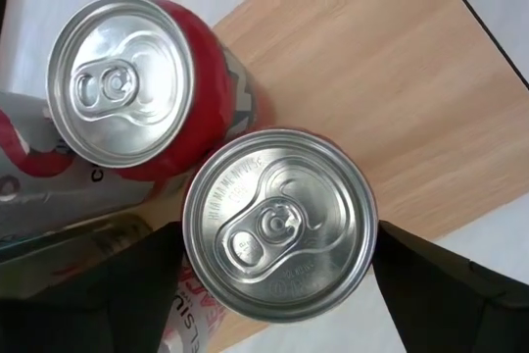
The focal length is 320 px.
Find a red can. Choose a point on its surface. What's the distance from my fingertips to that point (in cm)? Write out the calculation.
Where the fingertips would meet: at (271, 235), depth: about 11.0 cm
Red can: at (155, 94), depth: about 9.7 cm
Ahead = object depth - fingertip depth = 9.7 - 11.0 = -1.3 cm
Right of the fingertips: about -3.7 cm
Down from the fingertips: about -4.5 cm
Straight-line distance = sqrt(ahead^2 + right^2 + down^2) = sqrt((-1.3)^2 + (-3.7)^2 + (-4.5)^2) = 6.0 cm
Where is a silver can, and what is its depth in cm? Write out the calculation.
Location: (281, 217)
Opposite edges: (212, 157), (349, 295)
Size in the image = sqrt((349 - 212)^2 + (295 - 157)^2) = 194 px
Real size: about 5.5 cm
Depth = focal length * real size / size in the image = 320 * 5.5 / 194 = 9.1 cm
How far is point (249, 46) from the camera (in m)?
0.204
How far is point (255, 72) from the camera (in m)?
0.205
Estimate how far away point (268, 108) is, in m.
0.205
